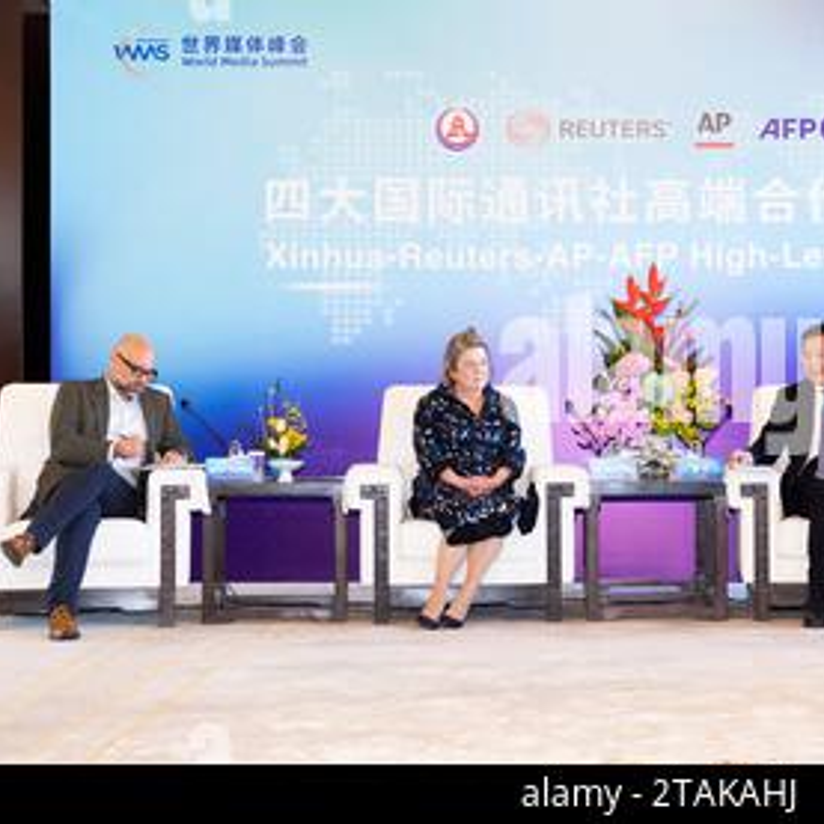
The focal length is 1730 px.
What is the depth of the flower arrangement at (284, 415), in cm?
628.1
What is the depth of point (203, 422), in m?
7.086
